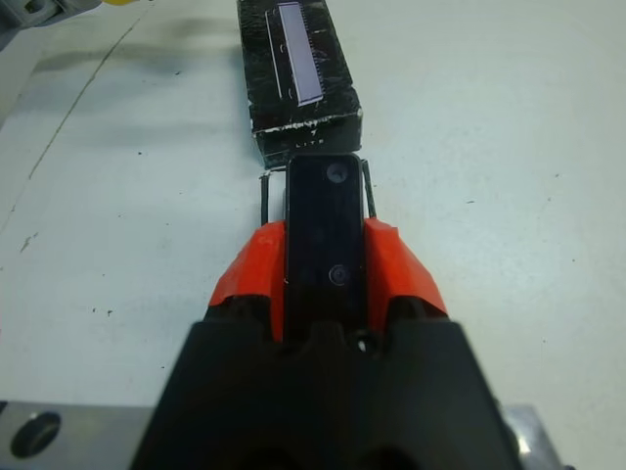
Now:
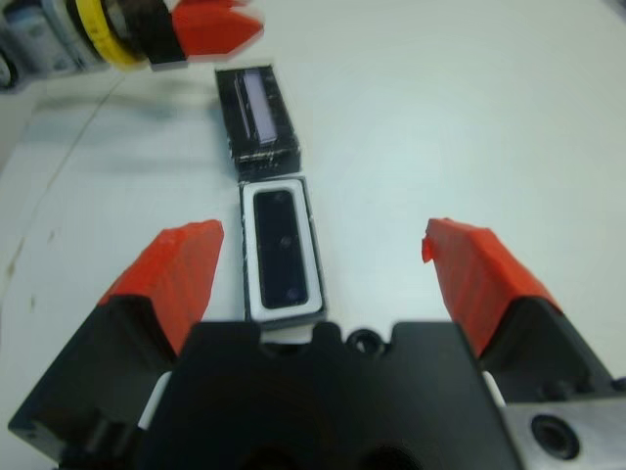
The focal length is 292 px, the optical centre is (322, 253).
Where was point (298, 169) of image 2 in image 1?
[355, 147]
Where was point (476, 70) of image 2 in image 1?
out of view
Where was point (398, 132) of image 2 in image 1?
[517, 84]
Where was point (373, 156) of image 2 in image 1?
[474, 123]
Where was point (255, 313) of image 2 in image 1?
hidden
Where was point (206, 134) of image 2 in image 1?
[228, 95]
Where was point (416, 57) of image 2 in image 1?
out of view
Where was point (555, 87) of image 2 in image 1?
out of view
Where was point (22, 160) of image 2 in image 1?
[10, 136]
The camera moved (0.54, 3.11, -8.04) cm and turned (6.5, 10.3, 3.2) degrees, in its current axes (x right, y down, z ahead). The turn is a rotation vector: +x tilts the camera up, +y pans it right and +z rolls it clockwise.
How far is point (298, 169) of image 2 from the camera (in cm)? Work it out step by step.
Match in image 1: (355, 147)
Lens distortion: small
With the camera's turn undone = (355, 147) rotated by (-6.5, -10.3, -3.2) degrees = (297, 183)
Shift in y = 183 − 169 = 14 px
Pixels from centre = 183 − 253 = -70 px
Depth = (focal length × move down − pixels from centre × move ahead) / shift = (292 × 3.11 − (-70) × (-8.04)) / 14 = (908.12 − 562.8) / 14 = 345.32 / 14 = 24.7 cm
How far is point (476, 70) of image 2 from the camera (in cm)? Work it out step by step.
Match in image 1: out of view, so can't triangulate
Estimated depth ≈ 35.6 cm
